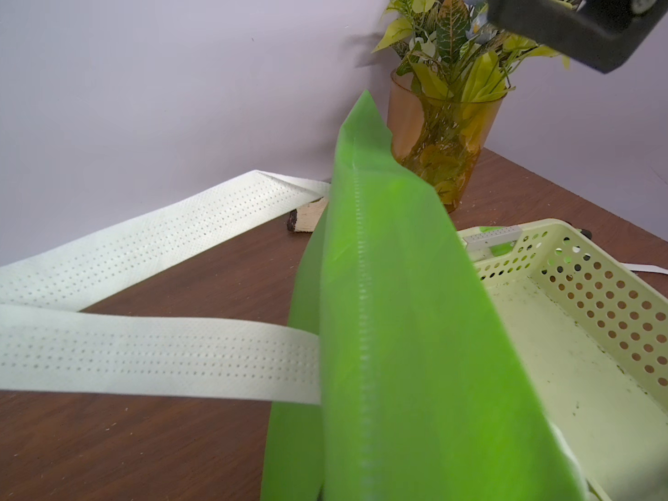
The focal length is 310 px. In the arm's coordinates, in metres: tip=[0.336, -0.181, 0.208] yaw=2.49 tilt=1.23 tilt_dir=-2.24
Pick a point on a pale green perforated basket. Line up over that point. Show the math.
Pale green perforated basket: at (661, 408)
Spot straight below the gripper: below the image
Error right in the image: about 0.341 m
Error up in the image: about 0.108 m
Image right, in the arm's axes = (cos(yaw), sin(yaw)) = (cos(2.49), sin(2.49)) = (-0.795, 0.606)
Image up, in the arm's axes = (-sin(yaw), cos(yaw)) = (-0.606, -0.795)
Move = error right * image right + error up * image up = 0.341 * (-0.795, 0.606) + 0.108 * (-0.606, -0.795) = (-0.337, 0.121) m
Goal = tip + move = (0.336, -0.181) + (-0.337, 0.121) = (-0.001, -0.060) m
Distance to move = sqrt((-0.337)^2 + 0.121^2) = 0.358 m
Already lined up (within 0.02 m)? 0.358 >= 0.02, so no
